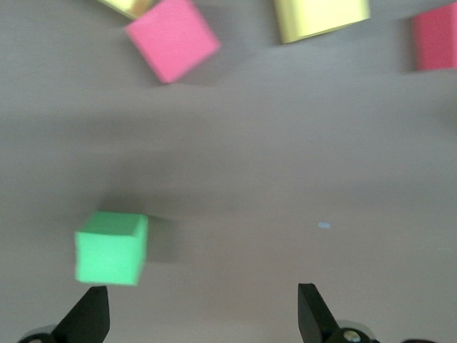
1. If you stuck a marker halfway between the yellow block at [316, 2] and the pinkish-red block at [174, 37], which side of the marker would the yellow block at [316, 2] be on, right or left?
right
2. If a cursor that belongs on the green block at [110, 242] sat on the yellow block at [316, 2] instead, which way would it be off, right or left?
right
